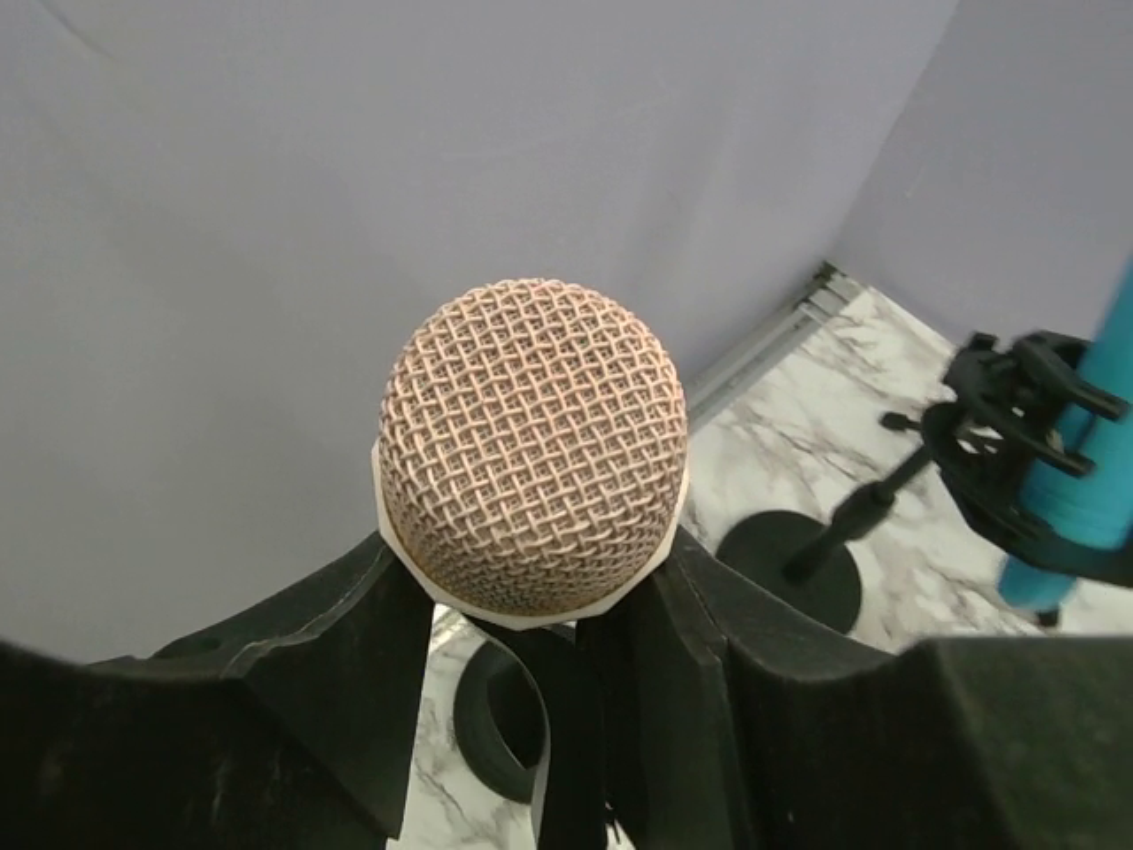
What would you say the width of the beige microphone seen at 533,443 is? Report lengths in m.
0.046 m or so.
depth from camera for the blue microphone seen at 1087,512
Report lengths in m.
The depth is 0.221 m.
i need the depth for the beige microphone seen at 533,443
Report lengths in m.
The beige microphone seen at 533,443 sits about 0.096 m away.
